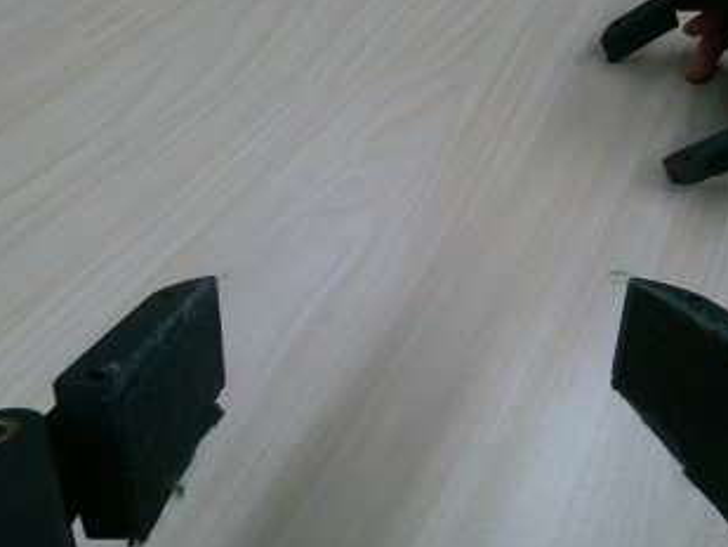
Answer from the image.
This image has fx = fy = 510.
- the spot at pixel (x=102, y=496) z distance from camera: 0.068 m
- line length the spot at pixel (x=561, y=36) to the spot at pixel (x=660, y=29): 0.056 m
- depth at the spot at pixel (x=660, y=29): 0.290 m
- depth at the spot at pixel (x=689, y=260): 0.241 m
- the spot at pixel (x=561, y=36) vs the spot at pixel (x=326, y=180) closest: the spot at pixel (x=326, y=180)
